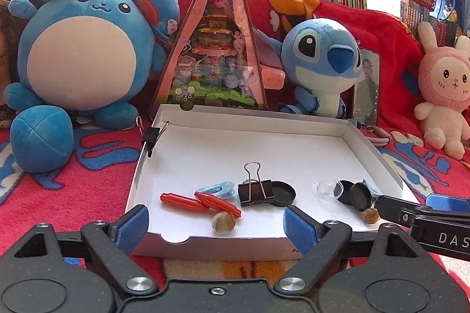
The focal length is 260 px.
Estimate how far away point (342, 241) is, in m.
0.080
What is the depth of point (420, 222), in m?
0.124
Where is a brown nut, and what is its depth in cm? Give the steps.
Position in the image: (223, 222)
Endpoints: (211, 221), (235, 225)
Apparent size = sqrt((235 - 211)**2 + (225 - 221)**2) = 24 px
Actual size ~ 2.1 cm
Distance = focal length * actual size / apparent size = 260 * 2.1 / 24 = 22.8 cm
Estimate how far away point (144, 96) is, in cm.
38.2
